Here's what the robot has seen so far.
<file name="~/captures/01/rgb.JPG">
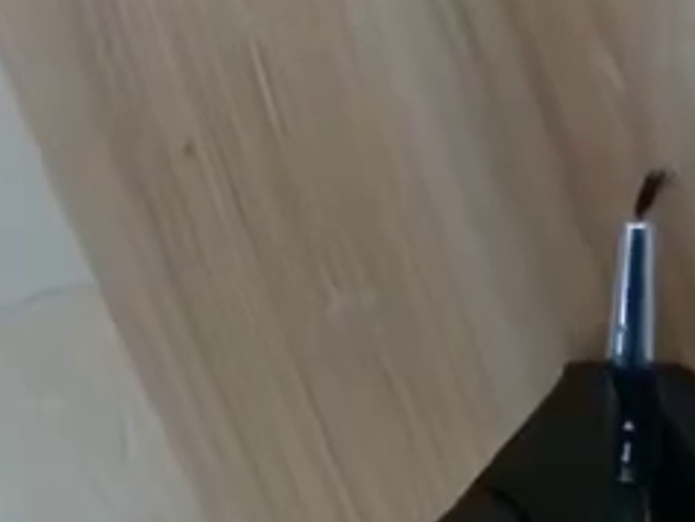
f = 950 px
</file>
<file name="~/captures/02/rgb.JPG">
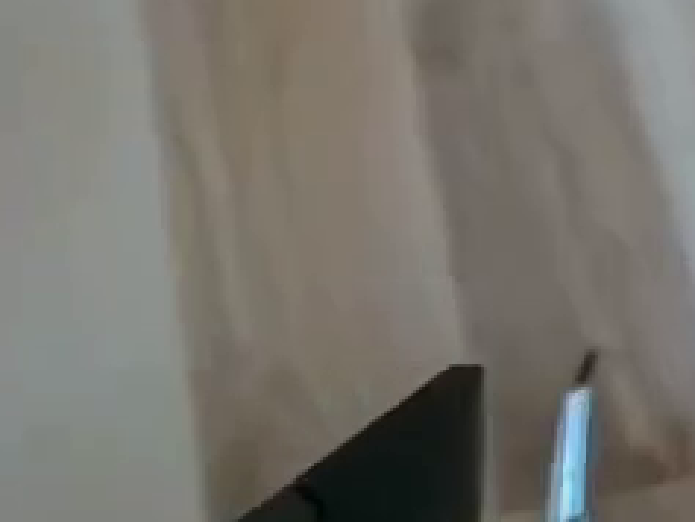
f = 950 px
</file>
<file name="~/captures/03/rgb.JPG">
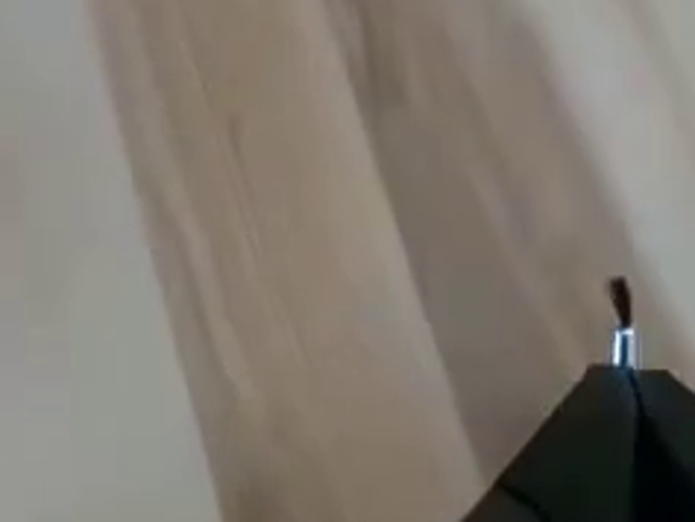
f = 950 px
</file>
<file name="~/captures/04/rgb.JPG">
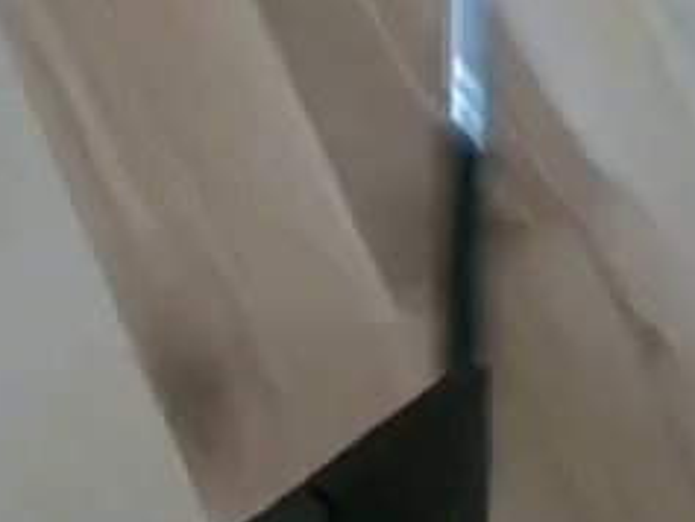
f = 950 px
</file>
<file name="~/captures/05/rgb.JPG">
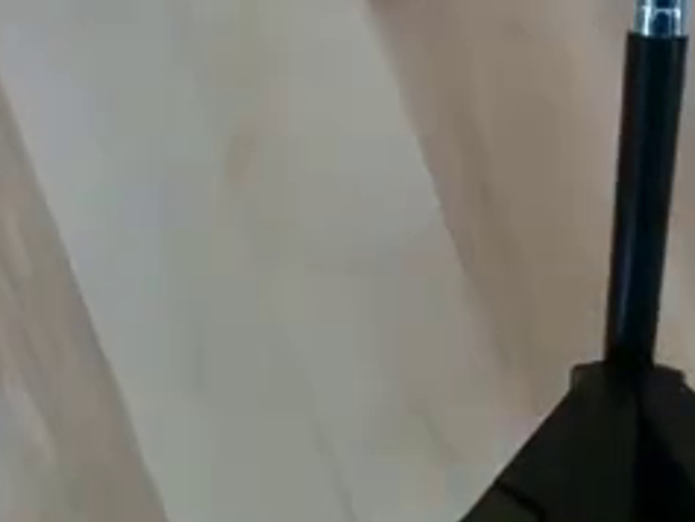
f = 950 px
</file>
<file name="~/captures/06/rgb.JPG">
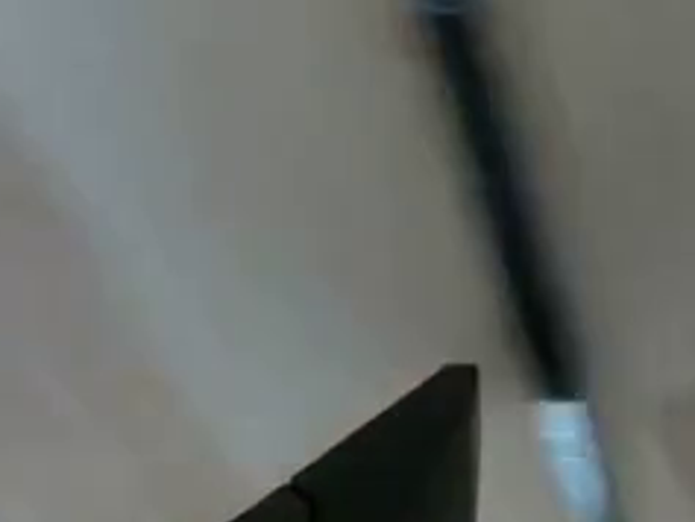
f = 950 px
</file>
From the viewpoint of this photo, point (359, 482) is 77 mm away.
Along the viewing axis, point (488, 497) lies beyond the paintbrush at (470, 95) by 24 mm.
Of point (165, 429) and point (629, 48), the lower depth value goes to point (629, 48).
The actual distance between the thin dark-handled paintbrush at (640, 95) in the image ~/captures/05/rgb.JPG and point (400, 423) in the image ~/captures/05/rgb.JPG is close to 132 mm.
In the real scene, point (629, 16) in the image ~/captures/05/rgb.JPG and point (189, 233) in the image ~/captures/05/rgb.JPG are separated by 109 mm, point to point.
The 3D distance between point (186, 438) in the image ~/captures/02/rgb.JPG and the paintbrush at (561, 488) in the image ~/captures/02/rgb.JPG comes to 58 mm.
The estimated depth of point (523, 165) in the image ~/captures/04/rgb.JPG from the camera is 153 mm.
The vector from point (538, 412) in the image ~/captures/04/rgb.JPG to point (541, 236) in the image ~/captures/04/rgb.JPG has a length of 28 mm.
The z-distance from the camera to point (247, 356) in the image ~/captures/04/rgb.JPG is 167 mm.
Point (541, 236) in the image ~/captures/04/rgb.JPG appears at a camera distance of 151 mm.
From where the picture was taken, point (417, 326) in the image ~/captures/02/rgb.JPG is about 150 mm away.
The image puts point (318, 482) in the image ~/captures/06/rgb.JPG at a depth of 78 mm.
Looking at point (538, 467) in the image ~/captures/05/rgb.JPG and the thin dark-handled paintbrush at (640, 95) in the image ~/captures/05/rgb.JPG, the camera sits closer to point (538, 467) in the image ~/captures/05/rgb.JPG.
